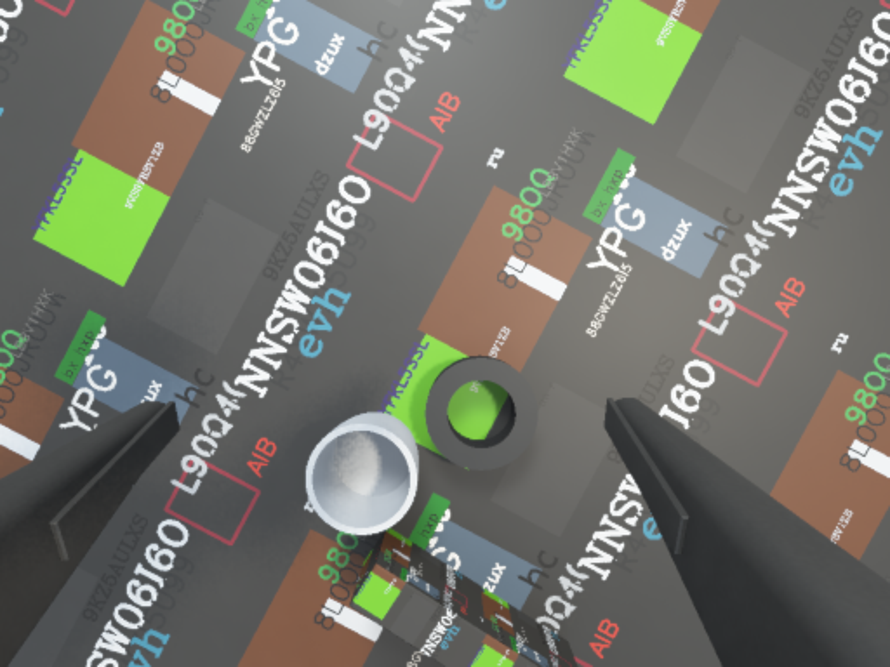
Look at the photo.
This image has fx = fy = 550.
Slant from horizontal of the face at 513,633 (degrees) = 90
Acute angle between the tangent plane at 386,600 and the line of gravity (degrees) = 90
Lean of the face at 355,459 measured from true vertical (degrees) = 90
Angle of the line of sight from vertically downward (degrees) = 1
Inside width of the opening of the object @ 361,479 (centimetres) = 4
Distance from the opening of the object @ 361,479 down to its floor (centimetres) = 4
